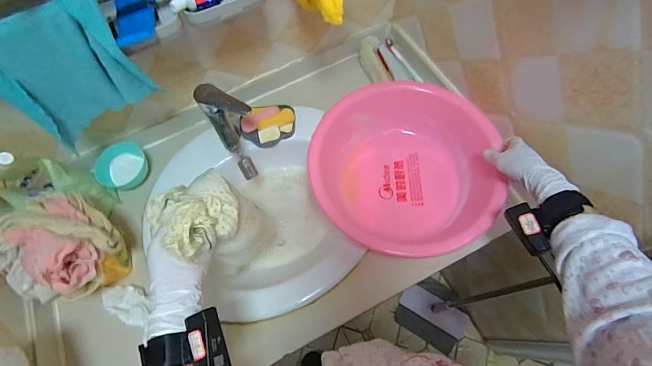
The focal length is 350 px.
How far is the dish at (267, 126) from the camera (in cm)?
77.1
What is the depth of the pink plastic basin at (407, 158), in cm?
66.0
